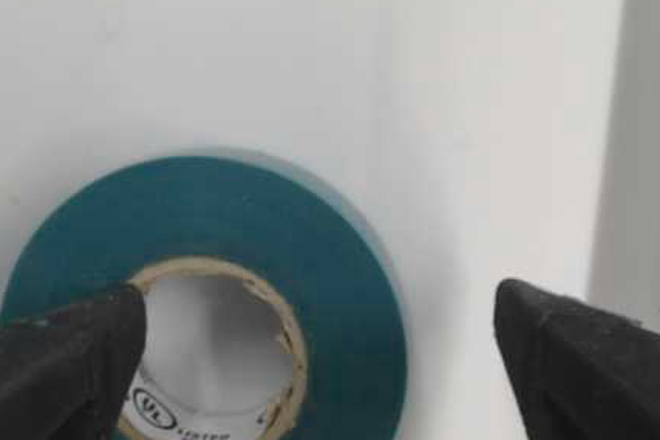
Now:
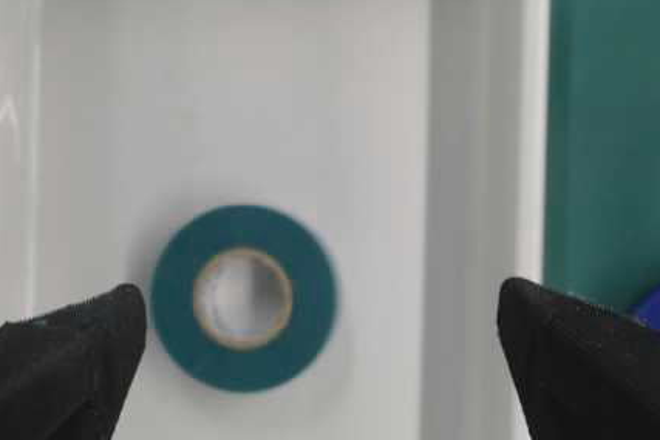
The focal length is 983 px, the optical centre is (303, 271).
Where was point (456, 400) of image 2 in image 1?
out of view
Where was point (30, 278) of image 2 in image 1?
out of view
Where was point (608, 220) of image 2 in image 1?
out of view
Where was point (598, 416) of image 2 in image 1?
on the gripper
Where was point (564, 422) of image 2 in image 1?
on the gripper
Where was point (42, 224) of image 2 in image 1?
out of view
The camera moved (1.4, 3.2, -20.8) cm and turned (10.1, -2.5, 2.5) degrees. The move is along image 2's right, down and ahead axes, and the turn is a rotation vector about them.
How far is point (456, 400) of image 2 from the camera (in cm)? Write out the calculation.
In image 1: out of view, so can't triangulate
Depth by eye ≈ 37.9 cm
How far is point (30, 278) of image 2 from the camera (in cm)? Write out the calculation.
In image 1: out of view, so can't triangulate
Depth by eye ≈ 40.3 cm
